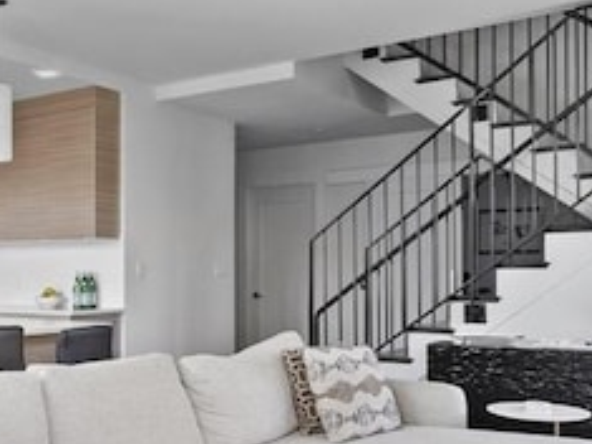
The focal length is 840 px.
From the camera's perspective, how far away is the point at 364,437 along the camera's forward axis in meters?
3.62

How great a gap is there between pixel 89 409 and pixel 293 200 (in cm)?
698

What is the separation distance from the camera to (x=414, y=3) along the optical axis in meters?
5.27

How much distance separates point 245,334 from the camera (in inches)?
377

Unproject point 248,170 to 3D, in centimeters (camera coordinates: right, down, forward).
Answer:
(-59, -57, 983)

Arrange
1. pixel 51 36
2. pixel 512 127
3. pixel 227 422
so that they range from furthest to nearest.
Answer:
pixel 512 127 > pixel 51 36 > pixel 227 422

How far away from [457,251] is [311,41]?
321 cm

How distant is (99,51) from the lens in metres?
5.80

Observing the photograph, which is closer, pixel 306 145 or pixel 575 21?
pixel 575 21

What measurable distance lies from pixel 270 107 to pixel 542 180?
2240 mm

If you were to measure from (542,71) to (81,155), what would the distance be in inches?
146

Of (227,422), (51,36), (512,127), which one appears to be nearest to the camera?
(227,422)

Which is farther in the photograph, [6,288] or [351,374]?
[6,288]

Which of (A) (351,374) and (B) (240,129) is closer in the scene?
(A) (351,374)

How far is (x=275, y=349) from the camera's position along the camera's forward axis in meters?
3.89

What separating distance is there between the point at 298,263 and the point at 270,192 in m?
0.89

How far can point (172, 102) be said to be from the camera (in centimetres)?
695

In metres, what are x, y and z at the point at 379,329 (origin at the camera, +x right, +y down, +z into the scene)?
(0.79, 1.09, 8.66)

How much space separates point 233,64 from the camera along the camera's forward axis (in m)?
6.34

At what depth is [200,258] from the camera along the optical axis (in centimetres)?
739

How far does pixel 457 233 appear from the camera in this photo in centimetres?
839

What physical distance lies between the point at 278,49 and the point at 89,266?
2.22 metres

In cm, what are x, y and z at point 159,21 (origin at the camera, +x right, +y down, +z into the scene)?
(-85, -121, 524)
